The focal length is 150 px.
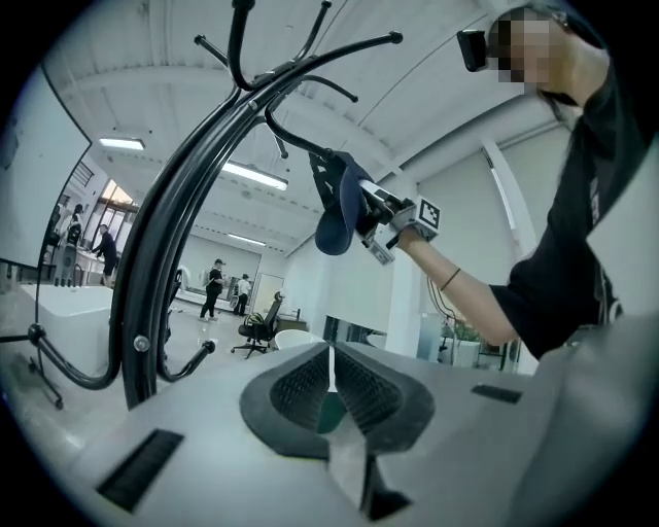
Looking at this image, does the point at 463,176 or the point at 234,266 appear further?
the point at 234,266

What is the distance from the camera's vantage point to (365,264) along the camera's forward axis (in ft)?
7.24

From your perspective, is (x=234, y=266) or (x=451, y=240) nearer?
(x=451, y=240)

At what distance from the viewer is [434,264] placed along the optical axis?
0.870 ft

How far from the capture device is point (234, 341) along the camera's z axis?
258.3 cm

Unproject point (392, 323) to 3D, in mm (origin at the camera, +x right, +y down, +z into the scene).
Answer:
(543, 538, 1302)

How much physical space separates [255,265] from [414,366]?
16.501ft

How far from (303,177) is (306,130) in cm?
81.3

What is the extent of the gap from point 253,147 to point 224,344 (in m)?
3.19

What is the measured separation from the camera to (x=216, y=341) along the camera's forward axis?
7.637 ft

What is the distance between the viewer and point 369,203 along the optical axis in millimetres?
318

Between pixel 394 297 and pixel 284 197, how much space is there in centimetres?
263.3

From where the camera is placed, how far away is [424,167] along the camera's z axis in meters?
1.36

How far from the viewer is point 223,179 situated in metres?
2.37

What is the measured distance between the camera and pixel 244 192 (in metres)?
2.22

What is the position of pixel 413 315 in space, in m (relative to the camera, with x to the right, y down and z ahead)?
(0.691, 0.439, 1.210)

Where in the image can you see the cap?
(335, 203)

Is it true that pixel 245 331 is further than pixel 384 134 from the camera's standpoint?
Yes
